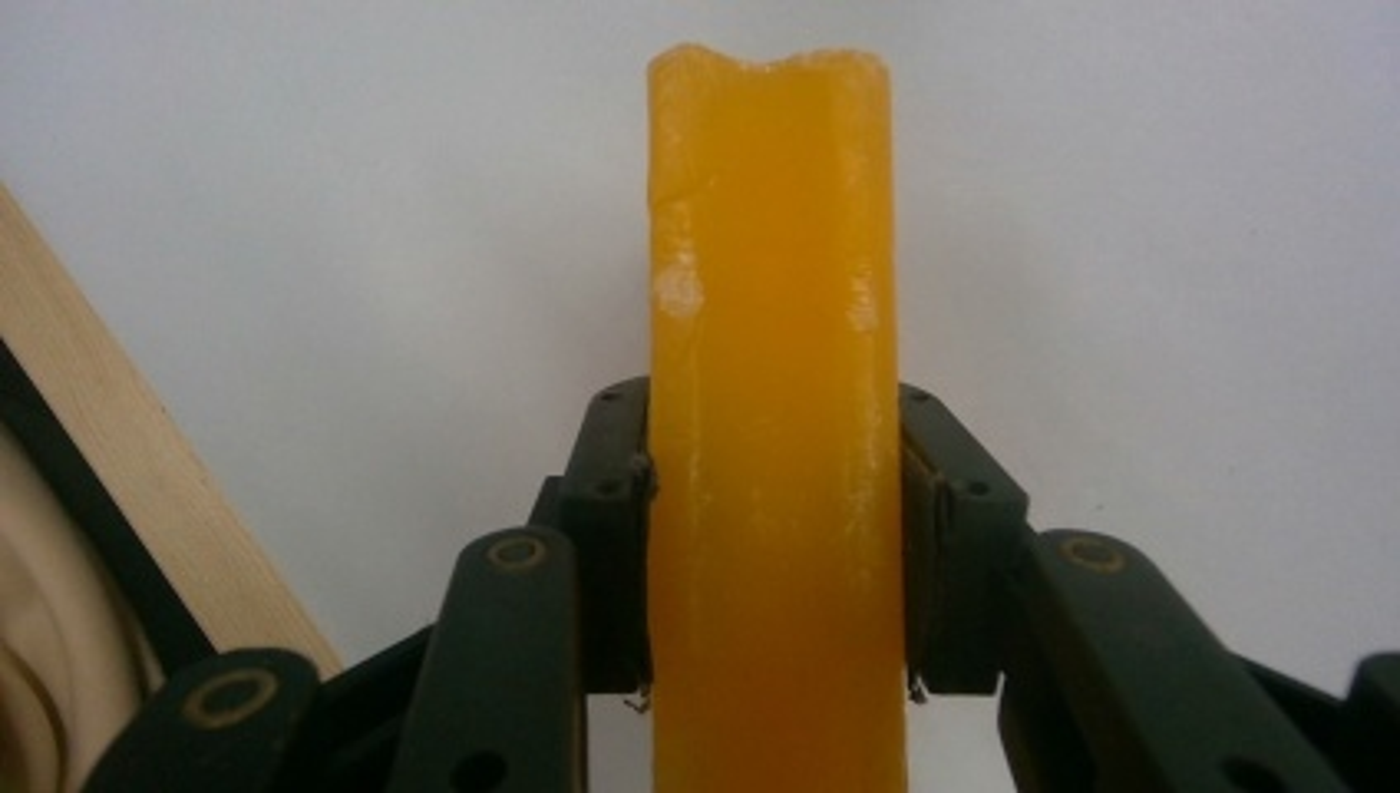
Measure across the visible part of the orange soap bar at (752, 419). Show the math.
Actual size ~ 2.9 cm
Edges: (648, 419), (896, 419)
Size in pixels = 896 - 648 = 248 px
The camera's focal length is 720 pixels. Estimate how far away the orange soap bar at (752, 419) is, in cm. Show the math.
Distance = focal length * actual size / size in pixels = 720 * 2.9 / 248 = 8.4 cm
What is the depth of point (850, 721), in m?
0.081
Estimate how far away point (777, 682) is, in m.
0.081
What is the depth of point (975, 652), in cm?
7.9
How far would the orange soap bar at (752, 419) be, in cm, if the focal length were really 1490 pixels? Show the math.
Distance = focal length * actual size / size in pixels = 1490 * 2.9 / 248 = 17.4 cm
